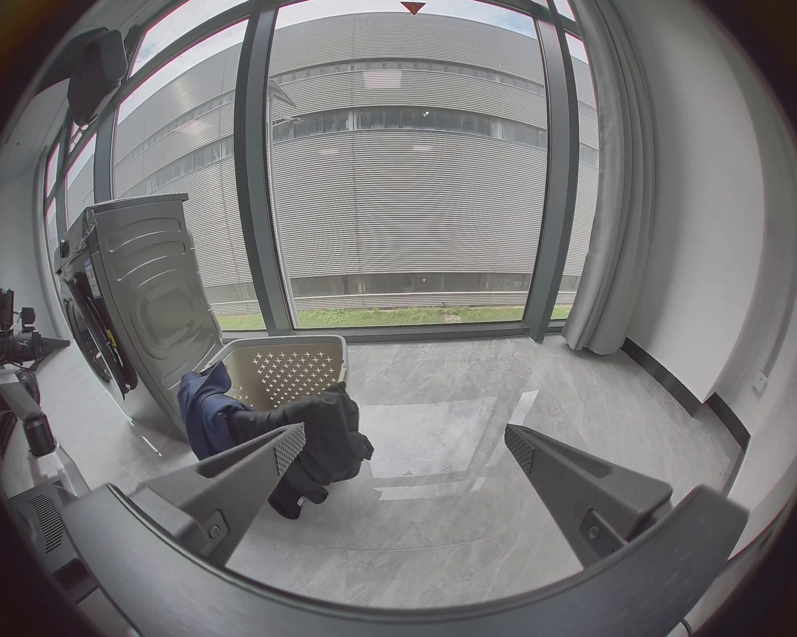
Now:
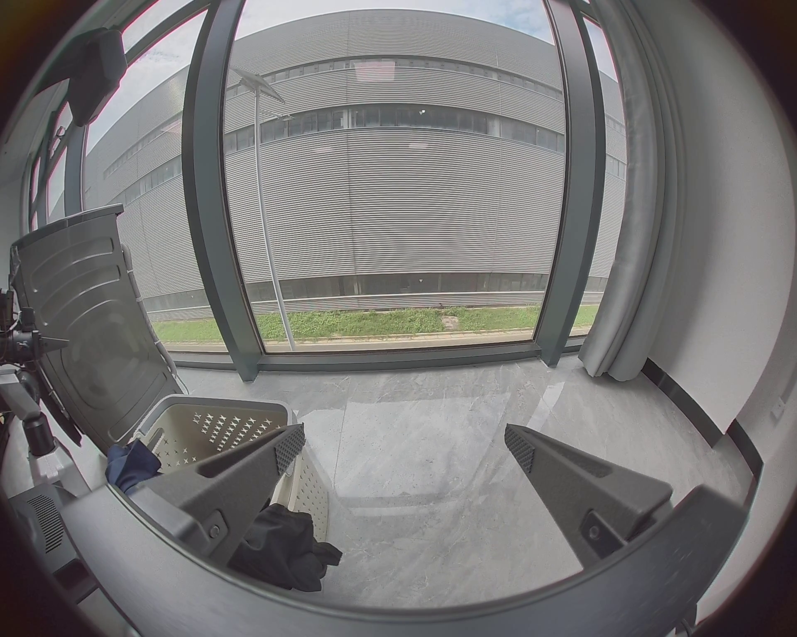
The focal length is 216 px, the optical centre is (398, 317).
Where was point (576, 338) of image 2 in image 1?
[557, 321]
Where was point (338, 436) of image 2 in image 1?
[361, 387]
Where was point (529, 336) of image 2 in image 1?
[518, 318]
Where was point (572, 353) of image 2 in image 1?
[555, 333]
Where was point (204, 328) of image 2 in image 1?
[237, 308]
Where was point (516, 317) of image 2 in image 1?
[506, 300]
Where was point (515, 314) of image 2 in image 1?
[505, 297]
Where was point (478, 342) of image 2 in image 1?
[474, 321]
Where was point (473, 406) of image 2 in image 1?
[469, 367]
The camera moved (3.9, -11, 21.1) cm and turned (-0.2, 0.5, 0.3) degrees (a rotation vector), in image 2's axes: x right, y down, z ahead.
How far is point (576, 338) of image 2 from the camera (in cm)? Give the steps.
Same point in image 1: (557, 321)
Lens distortion: too large to triangulate
Depth ≈ 106.0 cm
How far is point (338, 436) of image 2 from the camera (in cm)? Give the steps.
Same point in image 1: (361, 387)
Lens distortion: too large to triangulate
Depth ≈ 66.2 cm
